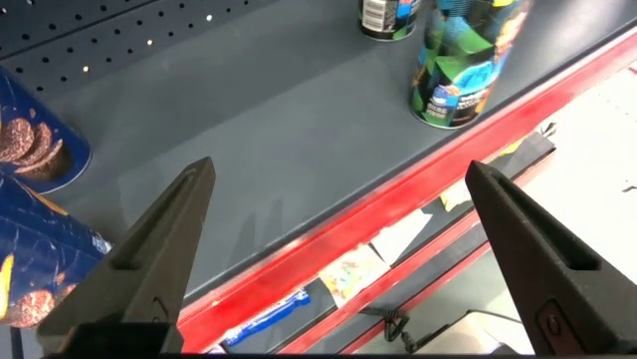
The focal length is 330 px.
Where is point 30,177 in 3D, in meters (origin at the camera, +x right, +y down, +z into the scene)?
(-0.234, -0.008, 0.267)

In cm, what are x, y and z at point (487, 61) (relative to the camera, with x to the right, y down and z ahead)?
(12.3, -9.0, 23.2)

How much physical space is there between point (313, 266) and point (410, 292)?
0.84 metres

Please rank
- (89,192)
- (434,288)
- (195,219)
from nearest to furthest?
1. (195,219)
2. (89,192)
3. (434,288)

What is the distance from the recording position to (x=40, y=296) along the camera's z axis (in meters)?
0.17

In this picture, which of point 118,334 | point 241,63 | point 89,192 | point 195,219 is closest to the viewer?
point 118,334

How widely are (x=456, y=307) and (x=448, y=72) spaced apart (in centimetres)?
98.8

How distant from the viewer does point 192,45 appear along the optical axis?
0.38 metres

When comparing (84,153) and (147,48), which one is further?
(147,48)

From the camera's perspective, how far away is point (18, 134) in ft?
0.79

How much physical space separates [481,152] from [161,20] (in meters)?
0.36

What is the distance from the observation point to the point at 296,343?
0.58 meters

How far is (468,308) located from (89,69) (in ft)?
3.71

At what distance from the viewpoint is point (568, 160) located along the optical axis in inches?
52.76

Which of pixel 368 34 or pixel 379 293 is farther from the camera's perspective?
pixel 379 293

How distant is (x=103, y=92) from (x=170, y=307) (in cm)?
35.0

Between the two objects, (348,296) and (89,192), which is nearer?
(89,192)

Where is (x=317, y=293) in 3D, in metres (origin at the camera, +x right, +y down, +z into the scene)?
(0.002, 0.201, 0.613)

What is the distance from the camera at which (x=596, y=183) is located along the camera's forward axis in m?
1.31

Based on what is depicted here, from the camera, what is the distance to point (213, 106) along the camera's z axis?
12.76 inches

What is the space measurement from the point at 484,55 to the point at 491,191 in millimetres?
160

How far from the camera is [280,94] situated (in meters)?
0.33

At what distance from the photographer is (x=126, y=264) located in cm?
8.0
